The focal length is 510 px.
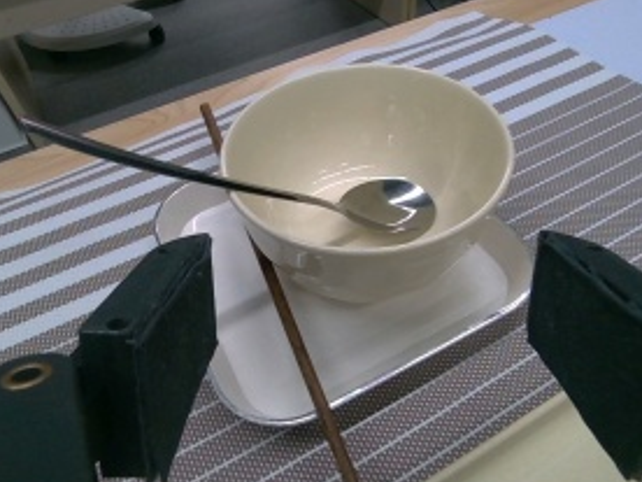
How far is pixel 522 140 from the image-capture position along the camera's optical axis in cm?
30.7

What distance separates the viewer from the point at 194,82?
1507 mm

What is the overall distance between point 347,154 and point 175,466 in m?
0.165

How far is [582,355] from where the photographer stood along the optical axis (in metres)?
0.086

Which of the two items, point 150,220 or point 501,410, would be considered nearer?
point 501,410

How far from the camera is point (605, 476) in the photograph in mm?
180

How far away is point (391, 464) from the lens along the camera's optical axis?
190 millimetres

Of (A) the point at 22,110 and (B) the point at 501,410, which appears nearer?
(B) the point at 501,410

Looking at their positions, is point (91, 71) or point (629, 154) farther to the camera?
point (91, 71)

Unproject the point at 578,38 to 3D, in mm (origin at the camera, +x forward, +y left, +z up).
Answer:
(381, -196, 155)

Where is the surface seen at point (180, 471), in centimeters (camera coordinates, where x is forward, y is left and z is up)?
(19.5, 5.4, -8.9)

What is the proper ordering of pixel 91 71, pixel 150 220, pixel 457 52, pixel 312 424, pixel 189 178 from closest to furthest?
pixel 189 178 < pixel 312 424 < pixel 150 220 < pixel 457 52 < pixel 91 71

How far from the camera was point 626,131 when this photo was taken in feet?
1.005

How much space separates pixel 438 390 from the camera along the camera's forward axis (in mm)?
208

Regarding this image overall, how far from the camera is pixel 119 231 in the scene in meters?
0.283

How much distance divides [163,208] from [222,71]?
1.388m

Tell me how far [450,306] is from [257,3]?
73.08 inches

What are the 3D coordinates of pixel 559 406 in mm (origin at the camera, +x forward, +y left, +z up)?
(188, -89, -62)

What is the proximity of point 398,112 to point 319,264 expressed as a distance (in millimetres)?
107

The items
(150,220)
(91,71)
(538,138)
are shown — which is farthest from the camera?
(91,71)

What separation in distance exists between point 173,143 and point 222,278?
0.438 feet

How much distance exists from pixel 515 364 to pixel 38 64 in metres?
1.878

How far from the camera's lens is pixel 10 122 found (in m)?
1.231
